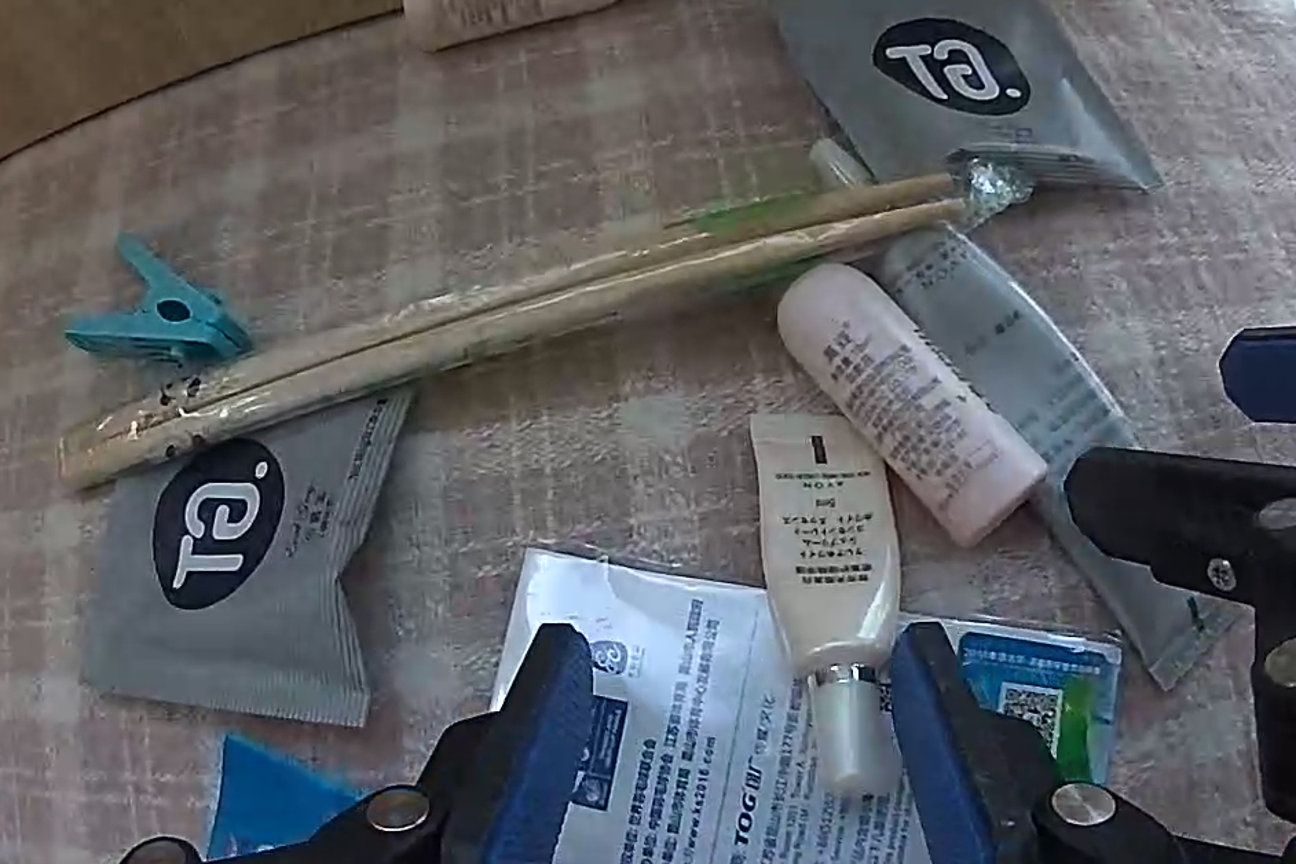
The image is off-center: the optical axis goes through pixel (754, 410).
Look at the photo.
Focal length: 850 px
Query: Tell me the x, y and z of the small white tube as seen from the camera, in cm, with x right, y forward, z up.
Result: 1.3, 13.4, -2.3
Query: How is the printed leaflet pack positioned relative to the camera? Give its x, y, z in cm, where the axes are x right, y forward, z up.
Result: -1.1, 12.8, -5.6
